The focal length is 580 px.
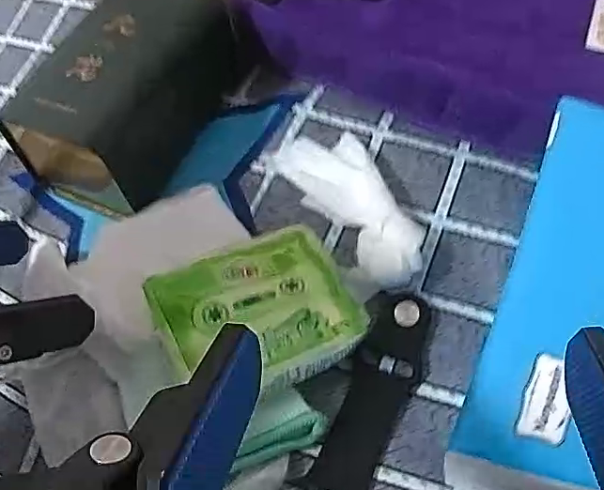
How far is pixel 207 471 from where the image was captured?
90 millimetres

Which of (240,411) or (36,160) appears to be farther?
(36,160)

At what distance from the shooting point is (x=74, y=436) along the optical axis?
0.23 m

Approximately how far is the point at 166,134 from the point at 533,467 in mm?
218

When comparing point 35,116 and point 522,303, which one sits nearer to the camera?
point 522,303

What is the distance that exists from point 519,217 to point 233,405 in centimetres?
19.4

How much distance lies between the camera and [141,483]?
0.08 m

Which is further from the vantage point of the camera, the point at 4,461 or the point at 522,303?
the point at 4,461

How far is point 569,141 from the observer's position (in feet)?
0.68

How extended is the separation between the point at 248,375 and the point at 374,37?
0.859 feet

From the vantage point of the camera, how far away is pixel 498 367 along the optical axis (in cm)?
16.6

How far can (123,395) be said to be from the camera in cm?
22.5

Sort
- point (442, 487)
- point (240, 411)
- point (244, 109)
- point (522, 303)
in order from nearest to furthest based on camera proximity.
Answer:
point (240, 411) < point (522, 303) < point (442, 487) < point (244, 109)

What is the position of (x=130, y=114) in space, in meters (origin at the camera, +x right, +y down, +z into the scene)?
(-0.078, -0.056, 0.247)

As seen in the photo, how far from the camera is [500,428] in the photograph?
0.16 metres

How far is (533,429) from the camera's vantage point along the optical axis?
154 mm

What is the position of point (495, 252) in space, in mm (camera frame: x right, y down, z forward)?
(86, 4, 250)

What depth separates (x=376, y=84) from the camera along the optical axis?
0.28 meters

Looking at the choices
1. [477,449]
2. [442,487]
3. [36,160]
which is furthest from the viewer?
[36,160]

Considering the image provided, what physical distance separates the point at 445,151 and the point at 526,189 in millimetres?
45

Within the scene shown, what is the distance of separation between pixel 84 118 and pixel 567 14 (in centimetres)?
29.6

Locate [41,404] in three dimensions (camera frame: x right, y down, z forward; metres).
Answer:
(-0.119, 0.072, 0.236)

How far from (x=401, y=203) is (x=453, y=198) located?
2.5 cm
